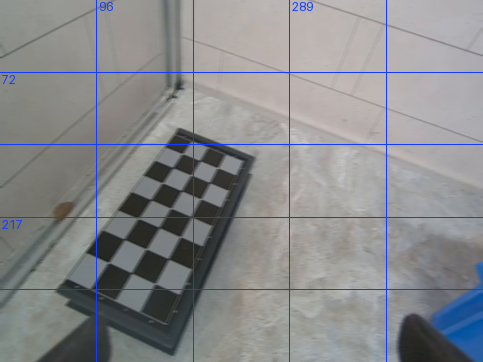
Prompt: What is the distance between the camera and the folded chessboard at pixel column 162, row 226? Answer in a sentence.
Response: It's roughly 340 mm from the lens.

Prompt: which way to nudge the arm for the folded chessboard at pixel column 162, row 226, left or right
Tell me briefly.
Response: The folded chessboard at pixel column 162, row 226? left.

